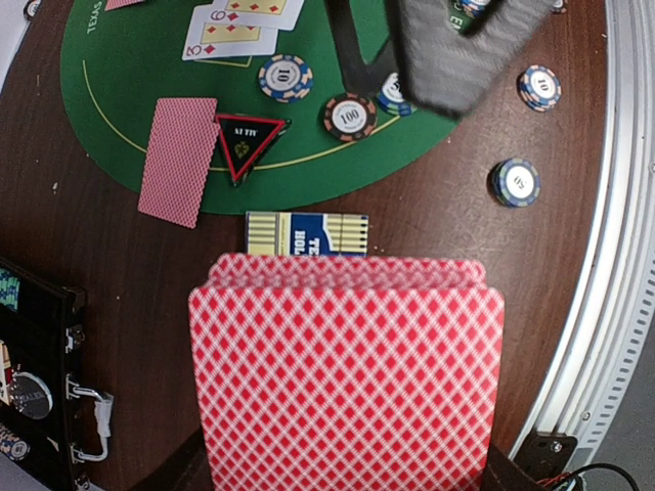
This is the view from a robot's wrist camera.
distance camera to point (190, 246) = 10.7 in
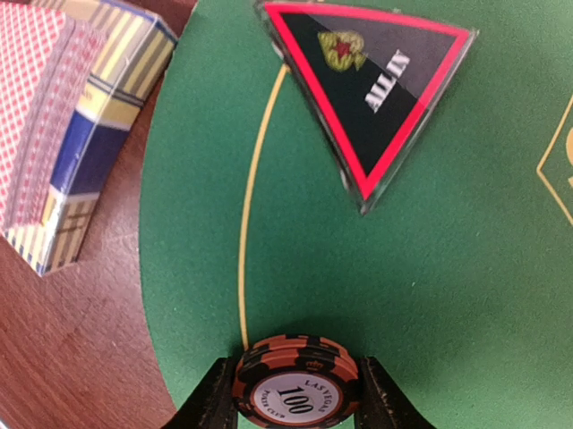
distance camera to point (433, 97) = 2.9 in
